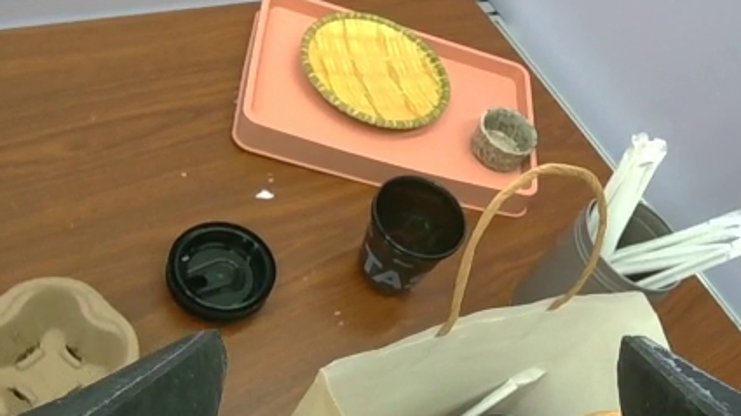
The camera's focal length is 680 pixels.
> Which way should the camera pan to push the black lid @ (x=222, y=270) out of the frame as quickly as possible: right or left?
right
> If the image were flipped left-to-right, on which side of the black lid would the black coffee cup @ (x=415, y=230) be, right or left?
left
